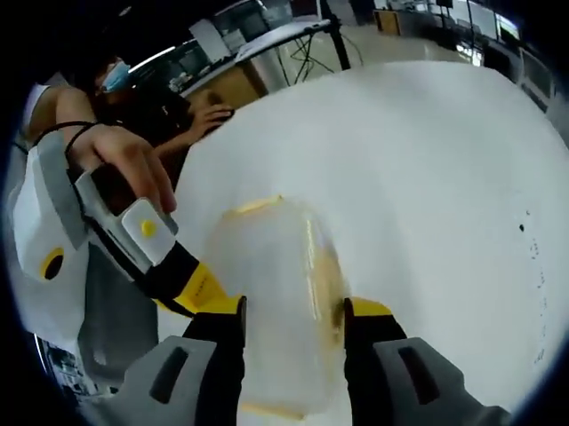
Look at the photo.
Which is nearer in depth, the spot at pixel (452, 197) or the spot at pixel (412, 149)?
The spot at pixel (452, 197).
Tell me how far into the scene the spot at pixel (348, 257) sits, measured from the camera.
7.3 inches.
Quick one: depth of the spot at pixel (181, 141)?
18.1 inches.
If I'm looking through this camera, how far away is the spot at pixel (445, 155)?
7.3 inches.
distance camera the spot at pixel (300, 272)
7.7 inches.
